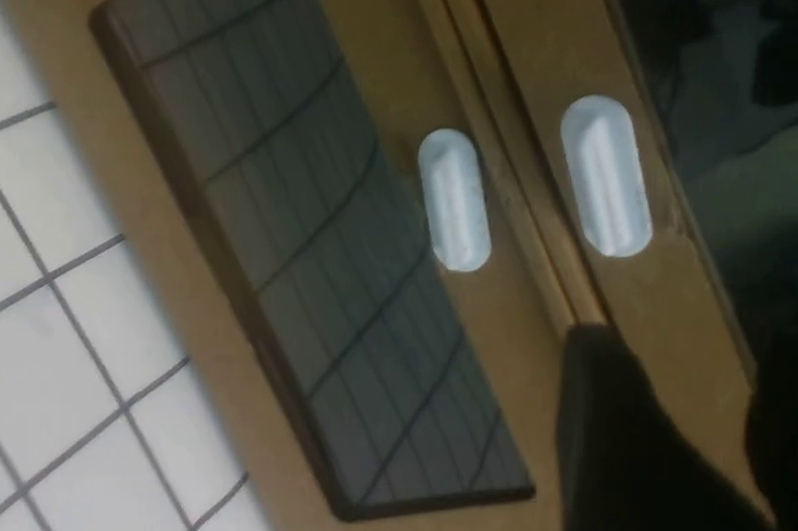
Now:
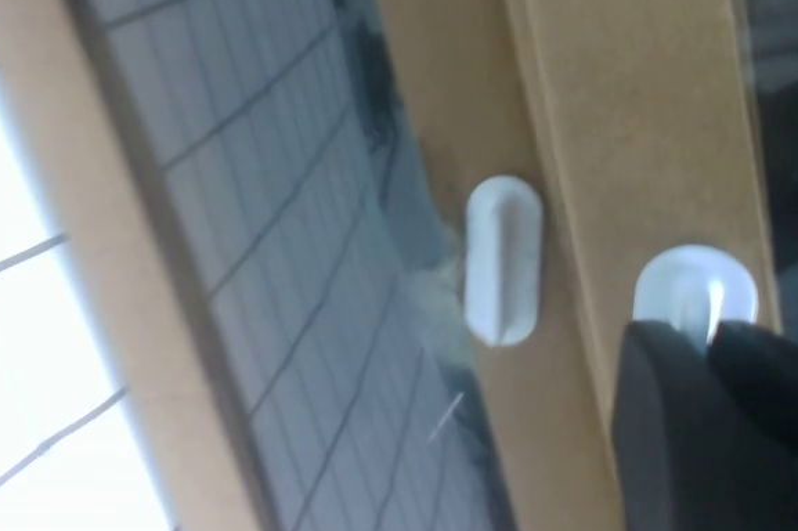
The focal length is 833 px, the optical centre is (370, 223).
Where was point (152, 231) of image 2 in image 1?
[188, 221]
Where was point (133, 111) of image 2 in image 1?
[160, 125]
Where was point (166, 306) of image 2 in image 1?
[207, 282]
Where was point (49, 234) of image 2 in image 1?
[111, 235]
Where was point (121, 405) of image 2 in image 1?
[186, 369]
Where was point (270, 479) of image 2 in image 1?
[308, 419]
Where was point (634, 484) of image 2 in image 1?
on the gripper
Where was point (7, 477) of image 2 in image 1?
[95, 428]
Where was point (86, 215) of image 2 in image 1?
[137, 214]
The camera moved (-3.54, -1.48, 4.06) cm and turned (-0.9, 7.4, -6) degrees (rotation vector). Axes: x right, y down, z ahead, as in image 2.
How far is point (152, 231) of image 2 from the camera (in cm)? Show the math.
Match in image 1: (188, 221)
Lens distortion: small
With the camera's turn undone = (188, 221) rotated by (0.9, -7.4, 6) degrees = (73, 182)
Disparity in x = 73 - 152 = -79 px
Pixels from centre = 73 - 370 = -297 px
Depth = (focal length * move right - pixels from centre * move ahead) / disparity = (833 * (-3.54) - (-297) * 4.06) / (-79) = (-2948.82 - (-1205.82)) / (-79) = -1743 / (-79) = 22.1 cm
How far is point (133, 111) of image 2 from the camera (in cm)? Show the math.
Match in image 1: (160, 125)
Lens distortion: small
With the camera's turn undone = (160, 125) rotated by (0.9, -7.4, 6) degrees = (53, 79)
Disparity in x = 53 - 133 = -80 px
Pixels from centre = 53 - 370 = -317 px
Depth = (focal length * move right - pixels from centre * move ahead) / disparity = (833 * (-3.54) - (-317) * 4.06) / (-80) = (-2948.82 - (-1287.02)) / (-80) = -1661.8 / (-80) = 20.8 cm
